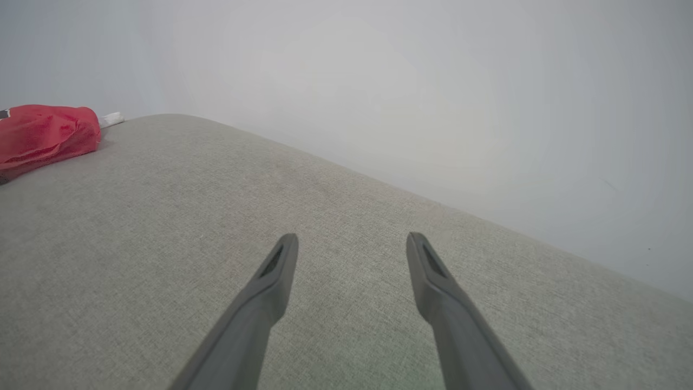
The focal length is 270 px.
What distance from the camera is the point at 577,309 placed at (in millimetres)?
195

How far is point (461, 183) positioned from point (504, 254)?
200 millimetres

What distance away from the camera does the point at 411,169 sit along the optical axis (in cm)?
45.2

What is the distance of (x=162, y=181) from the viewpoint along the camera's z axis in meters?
0.29

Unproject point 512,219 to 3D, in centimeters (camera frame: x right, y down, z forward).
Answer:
(25.3, 3.9, 40.4)

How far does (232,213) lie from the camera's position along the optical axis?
250mm

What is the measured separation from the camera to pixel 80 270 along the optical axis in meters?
0.19

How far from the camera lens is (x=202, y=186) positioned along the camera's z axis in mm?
283

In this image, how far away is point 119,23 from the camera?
2.284ft

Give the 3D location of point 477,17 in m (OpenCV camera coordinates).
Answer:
(0.153, -0.206, 0.308)

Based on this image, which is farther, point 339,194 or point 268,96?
point 268,96

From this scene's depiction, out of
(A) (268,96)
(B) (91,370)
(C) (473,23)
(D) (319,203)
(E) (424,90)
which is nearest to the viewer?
(B) (91,370)

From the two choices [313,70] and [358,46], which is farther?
[313,70]

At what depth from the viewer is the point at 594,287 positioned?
215 mm

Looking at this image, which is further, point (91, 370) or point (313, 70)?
point (313, 70)

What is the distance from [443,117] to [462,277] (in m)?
0.25

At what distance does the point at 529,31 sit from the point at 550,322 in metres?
0.30

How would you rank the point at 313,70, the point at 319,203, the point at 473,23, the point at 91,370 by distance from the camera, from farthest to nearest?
the point at 313,70 → the point at 473,23 → the point at 319,203 → the point at 91,370

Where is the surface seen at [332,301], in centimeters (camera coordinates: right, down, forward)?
(-0.9, 7.3, 18.2)

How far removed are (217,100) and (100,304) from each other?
1.866ft

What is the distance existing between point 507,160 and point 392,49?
22.1 centimetres

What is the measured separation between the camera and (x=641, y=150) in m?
0.29

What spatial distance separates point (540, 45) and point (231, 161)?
38.1 cm
